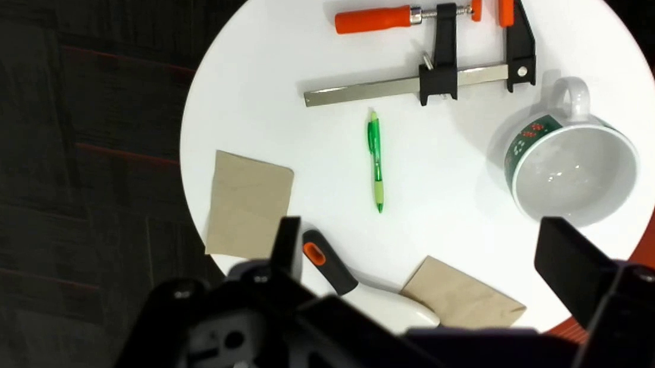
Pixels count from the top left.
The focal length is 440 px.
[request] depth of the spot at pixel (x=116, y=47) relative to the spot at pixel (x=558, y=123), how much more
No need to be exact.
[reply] 31 in
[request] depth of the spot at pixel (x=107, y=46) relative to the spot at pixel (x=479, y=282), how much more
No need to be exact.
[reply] 23 in
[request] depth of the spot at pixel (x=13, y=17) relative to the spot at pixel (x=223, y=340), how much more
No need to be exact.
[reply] 43 in
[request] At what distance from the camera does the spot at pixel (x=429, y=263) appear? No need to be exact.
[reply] 24 in
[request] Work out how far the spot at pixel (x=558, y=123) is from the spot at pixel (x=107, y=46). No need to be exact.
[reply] 47 in
